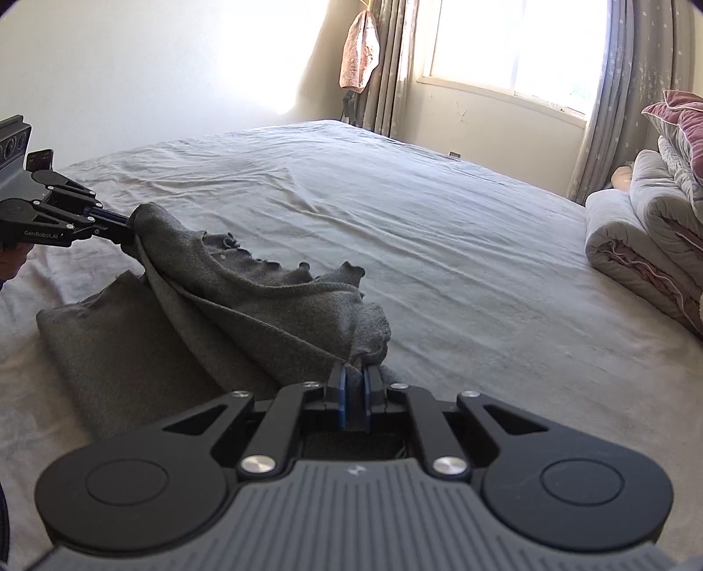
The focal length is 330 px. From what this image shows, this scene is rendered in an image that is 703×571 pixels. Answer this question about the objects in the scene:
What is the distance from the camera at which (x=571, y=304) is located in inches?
16.12

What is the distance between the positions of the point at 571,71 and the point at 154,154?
2647mm

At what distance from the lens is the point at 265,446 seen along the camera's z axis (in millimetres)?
62

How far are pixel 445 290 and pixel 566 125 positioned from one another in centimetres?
227.7

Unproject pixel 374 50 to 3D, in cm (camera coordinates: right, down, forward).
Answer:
(15.5, -186.1, 202.9)

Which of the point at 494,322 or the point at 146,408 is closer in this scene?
the point at 146,408

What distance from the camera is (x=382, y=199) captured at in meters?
0.662

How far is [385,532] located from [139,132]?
197.5 centimetres

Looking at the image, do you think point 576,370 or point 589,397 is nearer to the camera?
point 589,397

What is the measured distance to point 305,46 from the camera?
192.2 centimetres

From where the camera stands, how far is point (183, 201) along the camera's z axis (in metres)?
0.534

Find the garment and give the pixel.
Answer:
(246, 308)

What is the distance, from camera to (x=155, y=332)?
252 millimetres

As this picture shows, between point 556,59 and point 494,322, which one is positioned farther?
point 556,59

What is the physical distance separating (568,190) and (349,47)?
1957mm

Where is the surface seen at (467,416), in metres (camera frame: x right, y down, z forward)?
(0.029, 0.032, 0.076)

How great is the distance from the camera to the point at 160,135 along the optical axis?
1466mm

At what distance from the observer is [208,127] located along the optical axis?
5.581 ft
